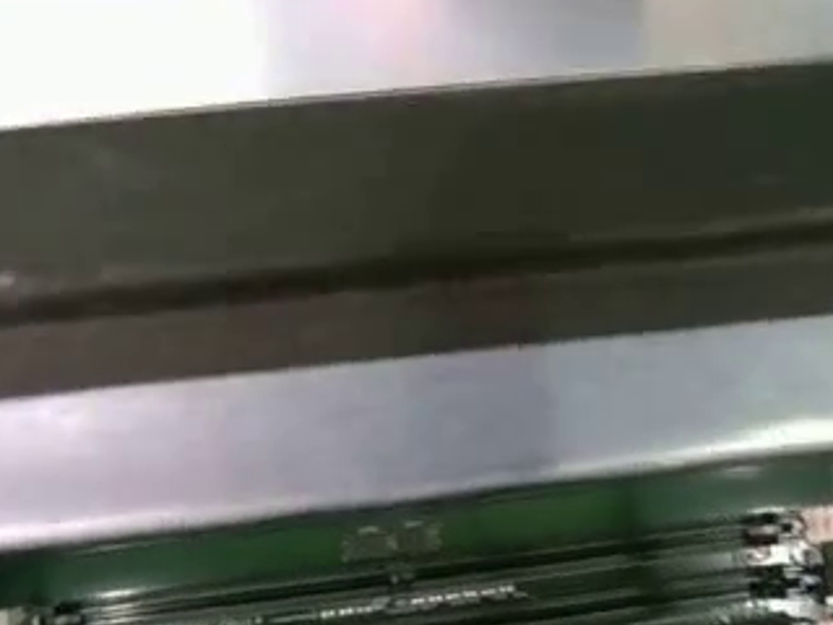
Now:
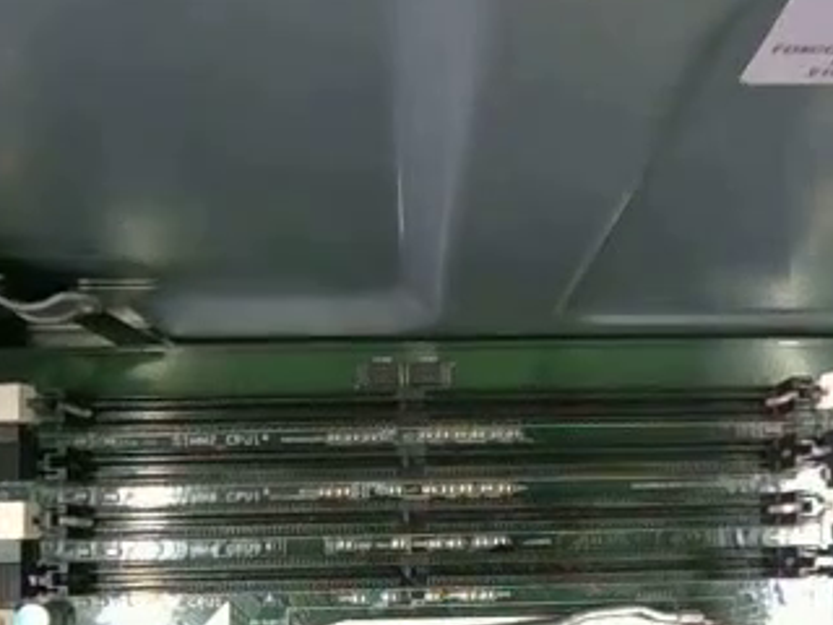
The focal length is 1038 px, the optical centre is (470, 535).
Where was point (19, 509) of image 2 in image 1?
out of view
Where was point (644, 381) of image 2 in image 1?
[629, 523]
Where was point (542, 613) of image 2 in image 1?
out of view
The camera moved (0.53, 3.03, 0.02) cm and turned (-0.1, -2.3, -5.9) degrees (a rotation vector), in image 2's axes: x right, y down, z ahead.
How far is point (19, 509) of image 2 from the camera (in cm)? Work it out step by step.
Match in image 1: out of view, so can't triangulate
Depth by eye ~ 17.4 cm
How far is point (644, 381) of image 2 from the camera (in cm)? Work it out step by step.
Match in image 1: (629, 523)
Lens distortion: small
Corrected for the turn = (629, 523) rotated by (0.1, 2.3, 5.9) degrees = (672, 540)
Parallax in y = 540 - 381 = 159 px
Pixels from centre = 540 - 535 = 5 px
Depth = (focal length * move down - pixels from centre * move ahead) / parallax = (1038 * 3.03 - 5 * 0.02) / 159 = (3145.14 - 0.1) / 159 = 3145.04 / 159 = 19.8 cm
